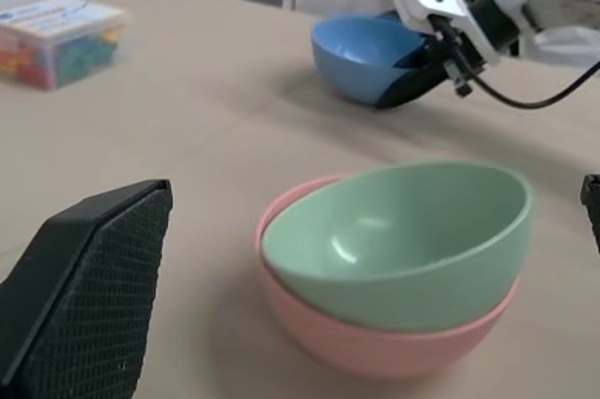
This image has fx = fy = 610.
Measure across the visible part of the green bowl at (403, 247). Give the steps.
Actual size ≈ 12.4 cm
Endpoints: (262, 247), (526, 247)
Size in pixels = 526 − 262 = 264 px
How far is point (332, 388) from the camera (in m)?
0.289
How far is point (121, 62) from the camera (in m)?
0.651
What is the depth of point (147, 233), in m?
0.091
